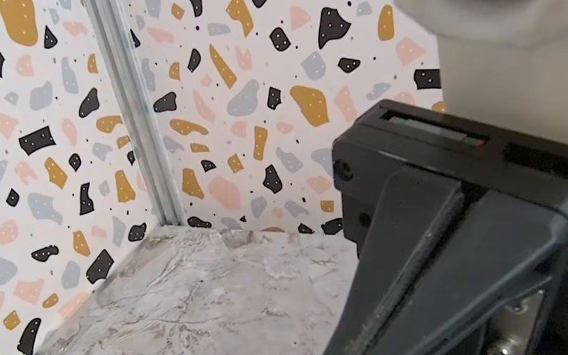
farther item, point [417, 90] vs point [469, 342] = point [417, 90]
point [65, 197] depth from viewpoint (meters) = 0.648
camera range to point [327, 219] (meters) = 0.749
point [297, 158] range from camera (meters) = 0.724
point [67, 40] z-depth (meters) = 0.668
camera range to point [210, 193] (meters) = 0.808
